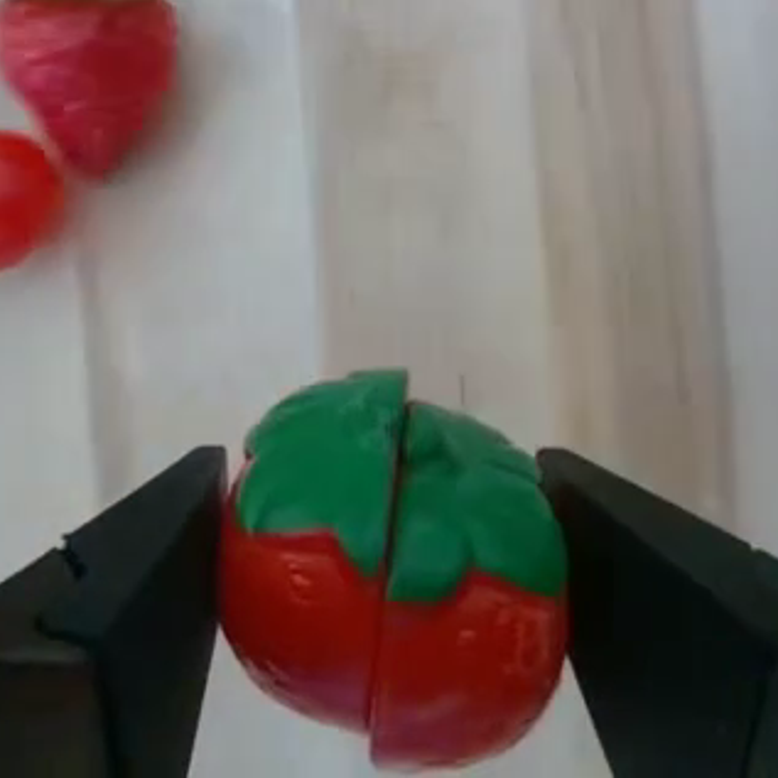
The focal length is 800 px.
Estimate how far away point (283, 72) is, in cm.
15.1
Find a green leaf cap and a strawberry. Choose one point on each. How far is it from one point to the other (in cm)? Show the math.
Green leaf cap: pixel (396, 570), depth ≈ 8.1 cm
Strawberry: pixel (84, 47), depth ≈ 12.9 cm
Gap in the image plane ≈ 8.4 cm
Depth gap = 12.9 - 8.1 = 4.8 cm
Total distance = sqrt(gap in the image plane^2 + depth gap^2) = sqrt(8.4^2 + 4.8^2) = 9.7 cm
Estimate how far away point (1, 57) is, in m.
0.133
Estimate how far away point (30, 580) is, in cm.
6.8
